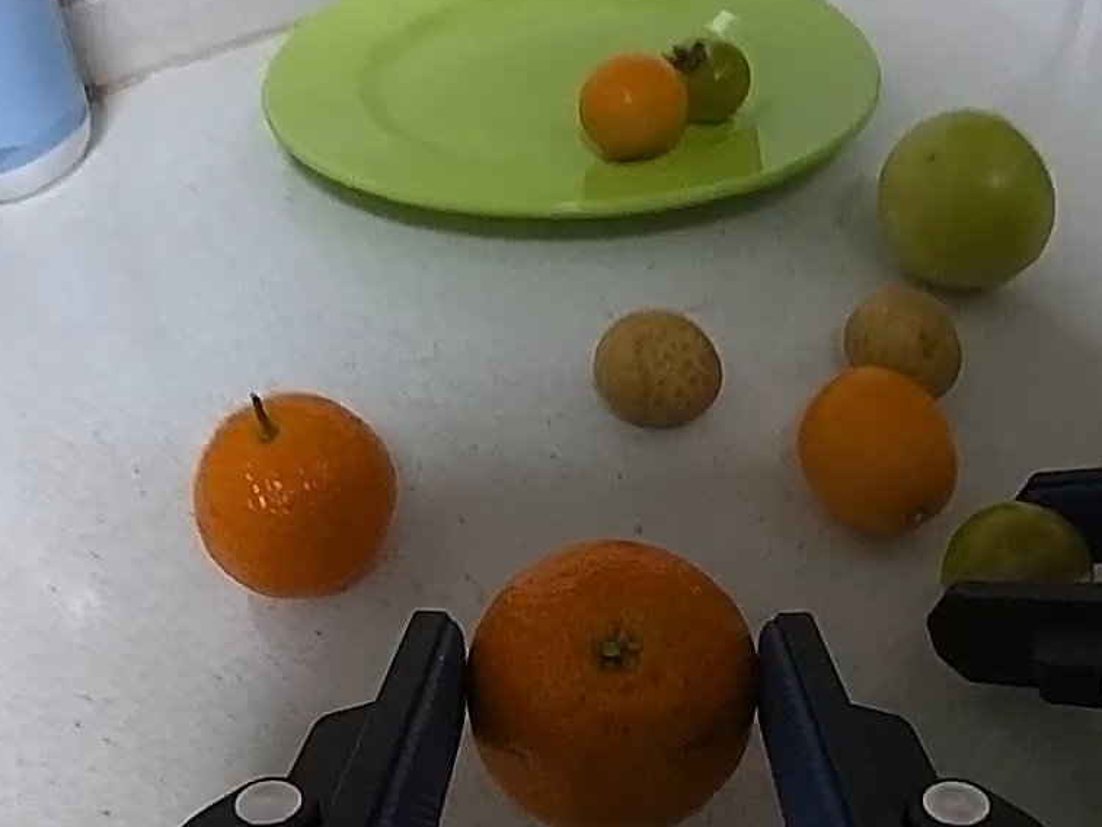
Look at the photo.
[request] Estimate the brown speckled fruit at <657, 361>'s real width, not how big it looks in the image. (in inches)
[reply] 1.1
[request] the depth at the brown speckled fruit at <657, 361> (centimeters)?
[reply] 19.0
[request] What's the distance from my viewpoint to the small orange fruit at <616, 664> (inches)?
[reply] 4.2
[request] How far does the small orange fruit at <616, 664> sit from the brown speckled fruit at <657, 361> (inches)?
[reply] 3.7
